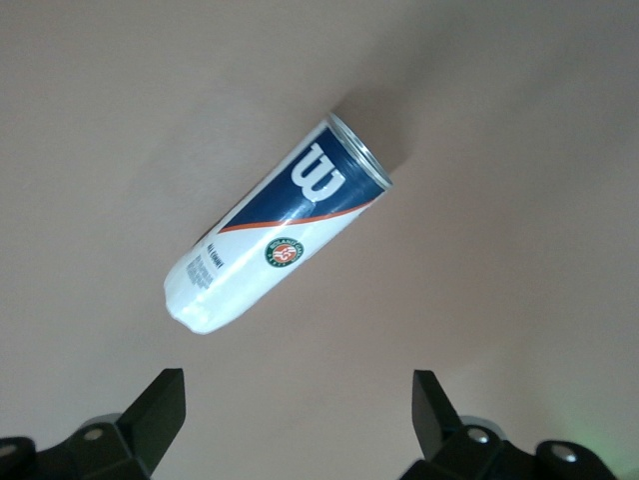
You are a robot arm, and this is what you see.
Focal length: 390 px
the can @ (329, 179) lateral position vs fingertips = Right 15mm
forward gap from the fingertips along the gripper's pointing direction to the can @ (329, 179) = 116mm
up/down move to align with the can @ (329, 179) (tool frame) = Up 98mm
